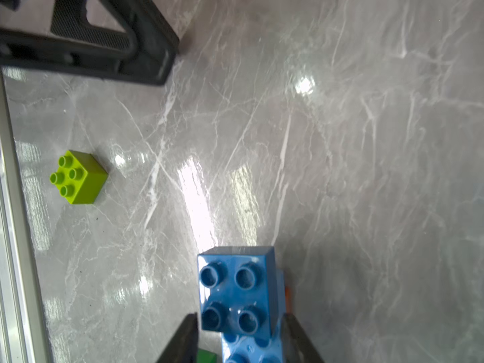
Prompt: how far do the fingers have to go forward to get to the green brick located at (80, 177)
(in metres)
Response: about 0.107 metres

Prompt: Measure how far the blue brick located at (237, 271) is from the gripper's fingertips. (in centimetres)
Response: about 2.4 centimetres

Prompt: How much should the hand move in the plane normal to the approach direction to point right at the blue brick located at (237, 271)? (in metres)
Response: left by 0.002 metres and up by 0.023 metres

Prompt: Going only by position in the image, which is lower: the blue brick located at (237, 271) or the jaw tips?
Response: the jaw tips

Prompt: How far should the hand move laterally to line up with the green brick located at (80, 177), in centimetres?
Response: left by 13.1 centimetres

